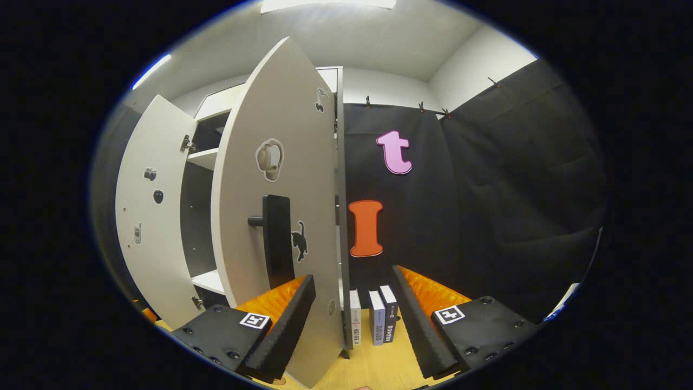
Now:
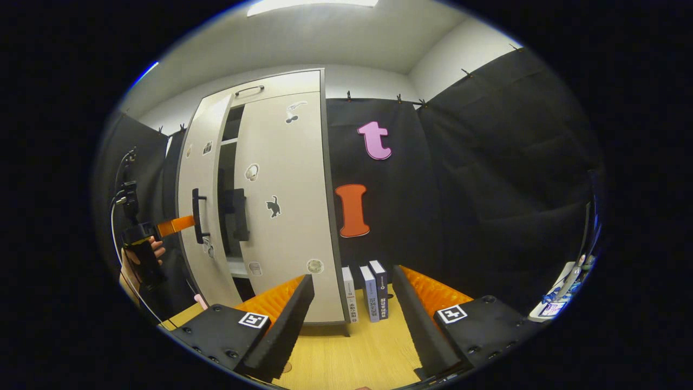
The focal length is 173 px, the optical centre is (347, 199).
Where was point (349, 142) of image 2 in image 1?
[367, 153]
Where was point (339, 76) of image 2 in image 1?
[357, 79]
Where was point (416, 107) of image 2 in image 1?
[438, 117]
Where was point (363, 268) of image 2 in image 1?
[372, 293]
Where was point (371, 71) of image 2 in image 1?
[390, 78]
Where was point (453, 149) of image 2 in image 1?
[478, 165]
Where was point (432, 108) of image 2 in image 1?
[457, 118]
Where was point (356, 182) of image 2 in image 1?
[372, 198]
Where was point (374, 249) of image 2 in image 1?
[386, 272]
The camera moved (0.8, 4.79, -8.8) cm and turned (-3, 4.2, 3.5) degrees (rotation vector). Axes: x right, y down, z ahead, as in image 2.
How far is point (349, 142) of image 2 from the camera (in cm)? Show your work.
In image 1: (367, 153)
Lens distortion: too large to triangulate
Estimated depth: about 95.3 cm
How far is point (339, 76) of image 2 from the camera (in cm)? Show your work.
In image 1: (357, 79)
Lens distortion: too large to triangulate
Estimated depth: about 131.0 cm
